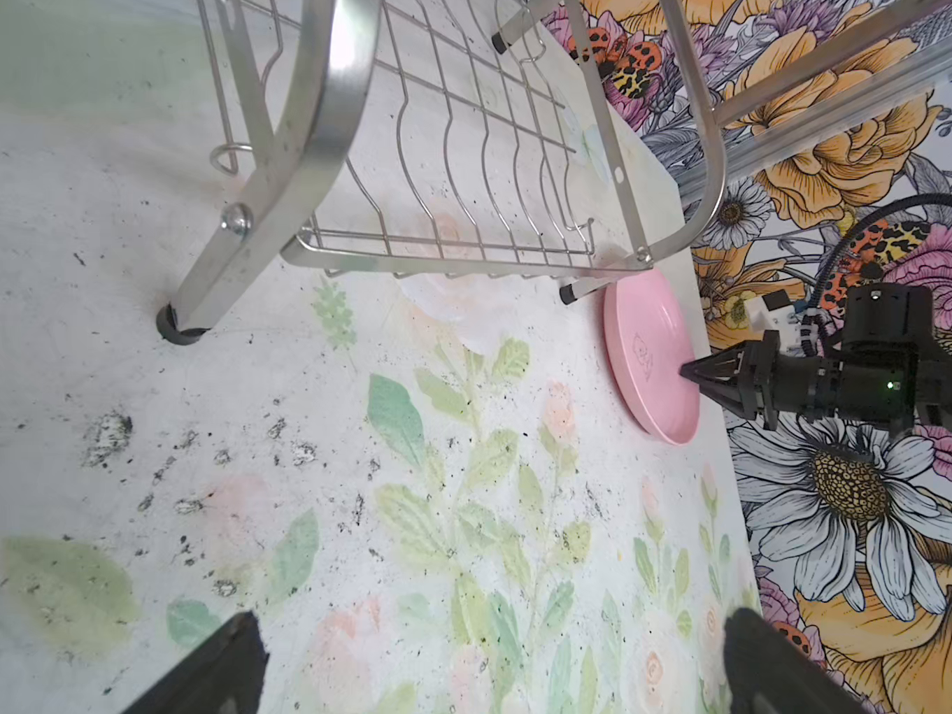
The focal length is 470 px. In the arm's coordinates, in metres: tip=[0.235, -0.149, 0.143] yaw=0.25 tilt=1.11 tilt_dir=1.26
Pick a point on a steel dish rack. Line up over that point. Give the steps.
Steel dish rack: at (427, 117)
Spot straight below the gripper: (229, 618)
Gap right in the picture ≈ 0.070 m
Gap up in the picture ≈ 0.295 m
Picture right, in the arm's axes = (cos(yaw), sin(yaw)) = (cos(0.25), sin(0.25)) = (0.969, 0.247)
Picture up, in the arm's axes = (-sin(yaw), cos(yaw)) = (-0.247, 0.969)
Move = gap right × picture right + gap up × picture up = 0.070 × (0.969, 0.247) + 0.295 × (-0.247, 0.969) = (-0.005, 0.303) m
Goal = tip + move = (0.235, -0.149) + (-0.005, 0.303) = (0.230, 0.154) m
Distance to move = √((-0.005)² + 0.303²) = 0.303 m
Already lined up (within 0.02 m)? 0.303 ≥ 0.02, so no
